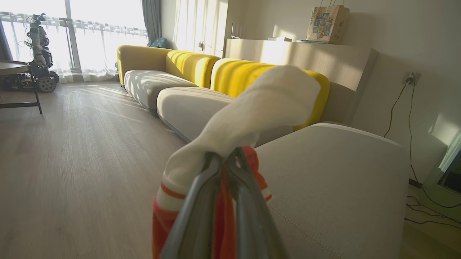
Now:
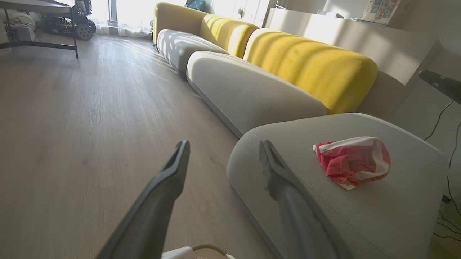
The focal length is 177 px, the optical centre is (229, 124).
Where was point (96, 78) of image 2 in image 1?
[63, 132]
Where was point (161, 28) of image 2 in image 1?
[126, 70]
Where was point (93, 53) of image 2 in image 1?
[58, 104]
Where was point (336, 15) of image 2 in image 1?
[284, 39]
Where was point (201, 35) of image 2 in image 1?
[167, 70]
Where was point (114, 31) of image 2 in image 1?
[78, 78]
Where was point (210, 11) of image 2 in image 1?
[173, 47]
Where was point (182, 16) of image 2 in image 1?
[146, 55]
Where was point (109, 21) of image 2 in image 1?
[72, 69]
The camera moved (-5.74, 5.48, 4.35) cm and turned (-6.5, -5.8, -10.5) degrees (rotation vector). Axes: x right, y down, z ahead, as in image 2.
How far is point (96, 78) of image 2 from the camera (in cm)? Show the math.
Same point in image 1: (63, 132)
Lens distortion: too large to triangulate
Depth by eye: about 139.1 cm
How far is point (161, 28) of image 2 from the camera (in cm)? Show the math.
Same point in image 1: (126, 70)
Lens distortion: small
With the camera's turn undone = (126, 70) rotated by (6.5, 5.8, 10.5) degrees = (158, 34)
Parallax in y = 34 - 28 = 6 px, too small to triangulate
Depth by eye: about 240.8 cm
